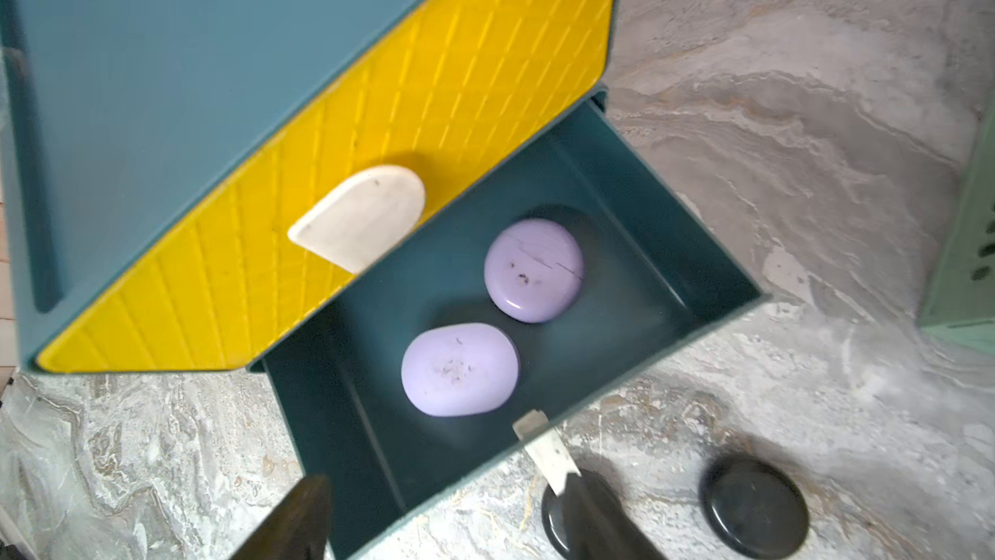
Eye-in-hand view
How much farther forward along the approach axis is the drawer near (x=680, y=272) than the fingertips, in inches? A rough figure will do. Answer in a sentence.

Counting only the direction the gripper points, the drawer near (x=680, y=272) is ahead of the jaw tips by 4 inches.

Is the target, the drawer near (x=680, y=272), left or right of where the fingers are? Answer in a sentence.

With the gripper as reference, the drawer near (x=680, y=272) sits to the right.

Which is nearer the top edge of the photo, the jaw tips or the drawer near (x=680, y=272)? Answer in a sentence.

The drawer near (x=680, y=272) is nearer the top of the photo than the jaw tips.

